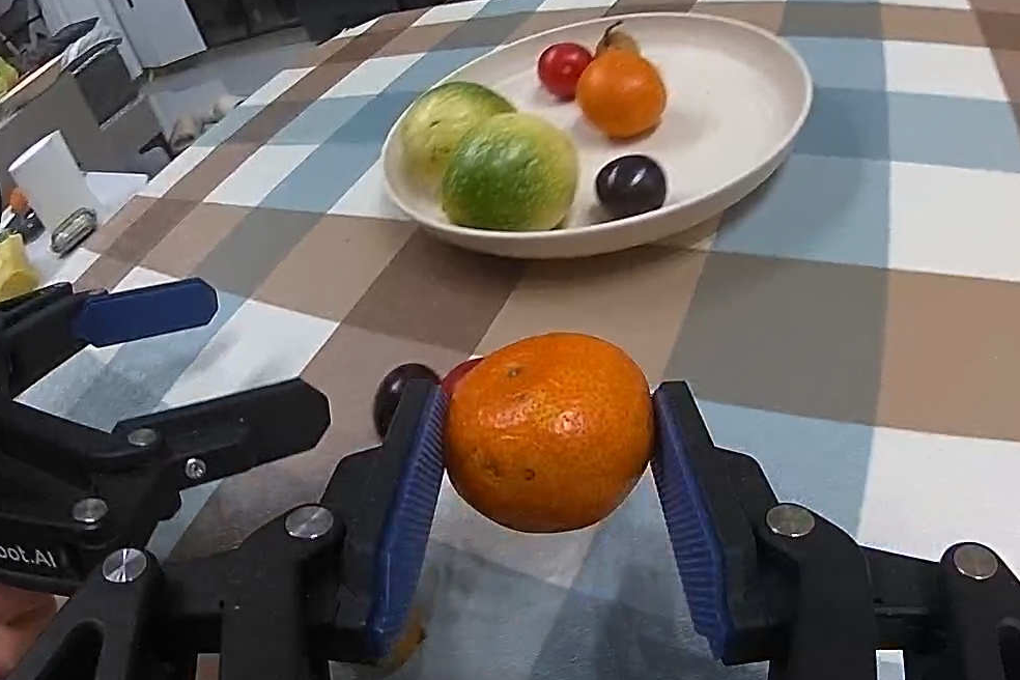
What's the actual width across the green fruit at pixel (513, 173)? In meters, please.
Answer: ~0.047 m.
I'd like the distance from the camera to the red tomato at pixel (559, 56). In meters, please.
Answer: ~0.321 m.
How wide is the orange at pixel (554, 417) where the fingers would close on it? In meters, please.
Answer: ~0.037 m.
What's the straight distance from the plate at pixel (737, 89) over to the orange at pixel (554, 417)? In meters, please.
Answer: ~0.241 m.
